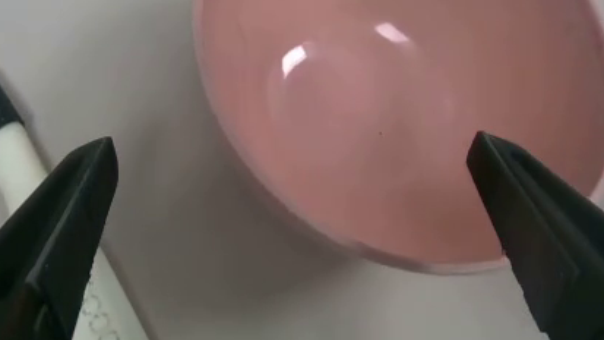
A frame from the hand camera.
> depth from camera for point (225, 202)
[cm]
18.0
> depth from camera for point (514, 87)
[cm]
19.4
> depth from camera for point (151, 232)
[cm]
16.7
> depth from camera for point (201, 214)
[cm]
17.5
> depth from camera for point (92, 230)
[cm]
10.5
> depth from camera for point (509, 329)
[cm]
20.4
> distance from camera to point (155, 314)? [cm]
15.9
